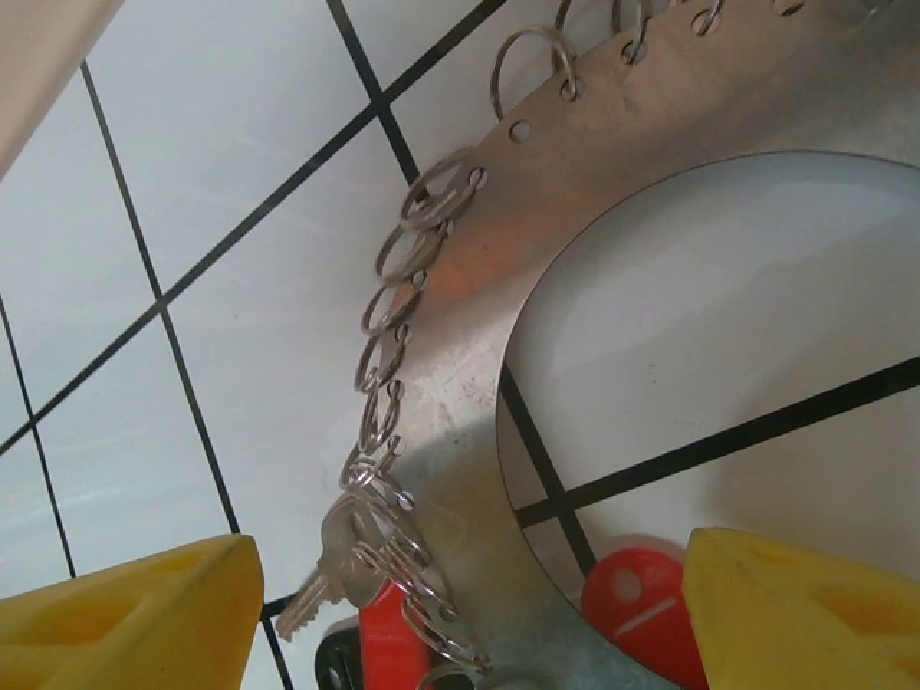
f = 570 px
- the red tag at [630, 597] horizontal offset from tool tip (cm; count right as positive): 3.0
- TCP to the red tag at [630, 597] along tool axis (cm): 0.8
